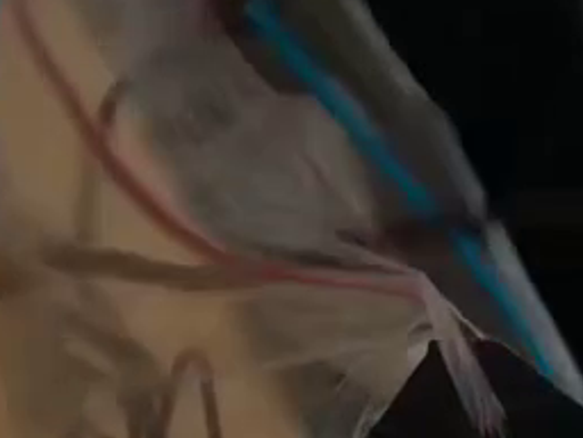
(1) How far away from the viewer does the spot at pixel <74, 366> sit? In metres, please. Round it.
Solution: 0.27 metres
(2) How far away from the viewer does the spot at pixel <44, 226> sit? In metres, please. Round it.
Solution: 0.28 metres
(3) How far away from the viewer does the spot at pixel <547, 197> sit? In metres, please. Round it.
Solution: 0.66 metres
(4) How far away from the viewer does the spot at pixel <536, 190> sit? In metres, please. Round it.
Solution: 0.66 metres
